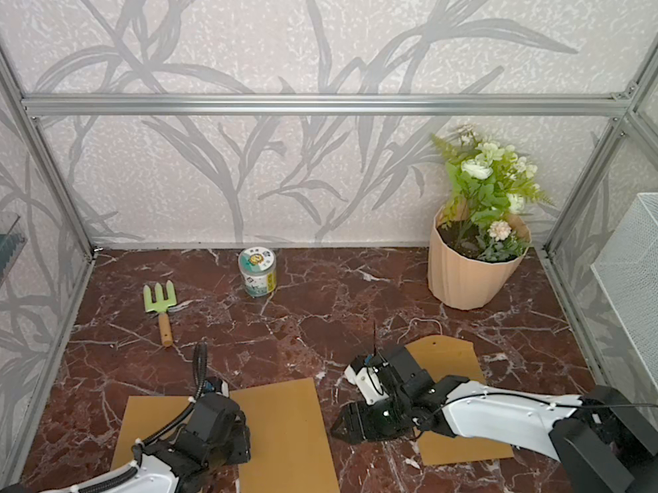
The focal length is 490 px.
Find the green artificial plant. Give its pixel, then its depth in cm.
(493, 188), 92.8 cm
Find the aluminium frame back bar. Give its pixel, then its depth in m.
(618, 104), 0.953 m
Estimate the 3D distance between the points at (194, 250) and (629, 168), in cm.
97.9
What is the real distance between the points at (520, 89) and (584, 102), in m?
0.126
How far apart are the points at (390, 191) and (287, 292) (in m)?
0.341
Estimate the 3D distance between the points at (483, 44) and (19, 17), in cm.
82.6
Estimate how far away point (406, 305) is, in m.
1.114
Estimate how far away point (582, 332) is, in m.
1.117
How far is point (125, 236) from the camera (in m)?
1.250
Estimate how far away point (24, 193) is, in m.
1.013
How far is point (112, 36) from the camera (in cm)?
87.7
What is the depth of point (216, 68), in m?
0.923
